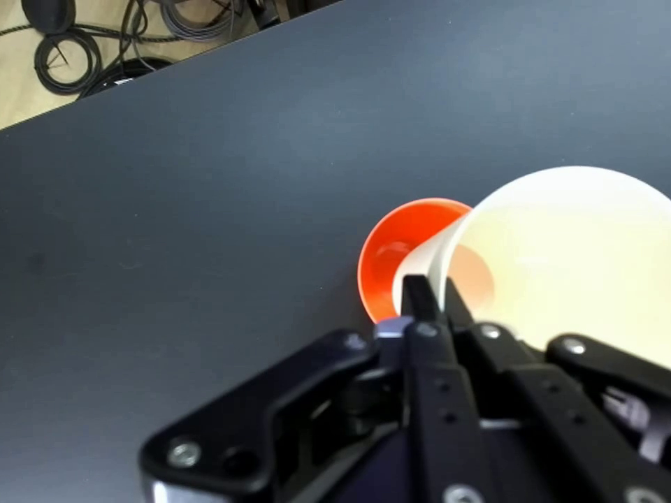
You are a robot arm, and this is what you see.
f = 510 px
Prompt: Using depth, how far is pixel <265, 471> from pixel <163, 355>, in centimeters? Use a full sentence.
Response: The 3D distance between pixel <265, 471> and pixel <163, 355> comes to 39.3 cm.

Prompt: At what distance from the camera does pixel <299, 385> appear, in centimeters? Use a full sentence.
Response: From the lens, pixel <299, 385> is about 10.4 cm away.

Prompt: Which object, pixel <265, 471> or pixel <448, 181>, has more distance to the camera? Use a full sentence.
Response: Ranking pixel <265, 471> and pixel <448, 181> by depth, the farther comes out as pixel <448, 181>.

